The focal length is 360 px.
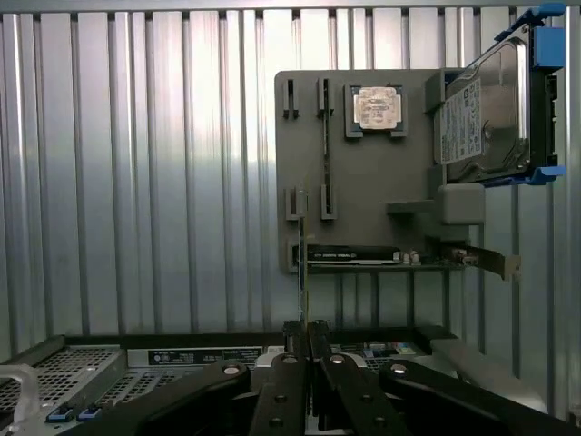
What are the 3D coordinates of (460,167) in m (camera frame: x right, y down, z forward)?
(0.154, -0.049, 0.320)

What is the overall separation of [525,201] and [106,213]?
46.1 centimetres

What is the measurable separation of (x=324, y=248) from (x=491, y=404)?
23.7 centimetres

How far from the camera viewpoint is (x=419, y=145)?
380 millimetres

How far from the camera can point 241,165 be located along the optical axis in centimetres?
38.5

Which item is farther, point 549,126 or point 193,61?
point 193,61

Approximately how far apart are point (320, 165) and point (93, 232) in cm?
25.4

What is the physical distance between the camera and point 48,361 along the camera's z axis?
344 millimetres

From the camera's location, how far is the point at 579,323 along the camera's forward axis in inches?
15.63

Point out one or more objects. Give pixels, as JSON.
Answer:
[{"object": "ram", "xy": [301, 273]}]

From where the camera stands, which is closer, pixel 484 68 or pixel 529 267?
pixel 484 68

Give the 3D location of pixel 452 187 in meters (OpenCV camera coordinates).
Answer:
(0.113, -0.024, 0.247)

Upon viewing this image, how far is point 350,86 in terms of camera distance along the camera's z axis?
1.206ft

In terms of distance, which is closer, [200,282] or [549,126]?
[549,126]

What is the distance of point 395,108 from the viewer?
0.366m

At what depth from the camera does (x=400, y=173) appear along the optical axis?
0.380 m

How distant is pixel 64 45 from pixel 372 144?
1.141ft

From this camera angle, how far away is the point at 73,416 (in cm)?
24.4
